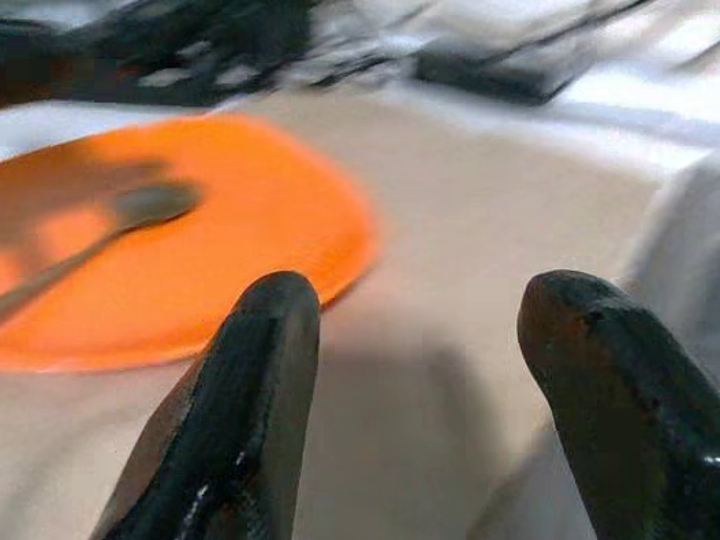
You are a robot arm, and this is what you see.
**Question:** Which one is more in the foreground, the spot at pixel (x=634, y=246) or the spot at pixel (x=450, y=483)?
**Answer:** spot at pixel (x=450, y=483)

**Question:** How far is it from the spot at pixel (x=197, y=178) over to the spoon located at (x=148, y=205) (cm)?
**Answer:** 4.2

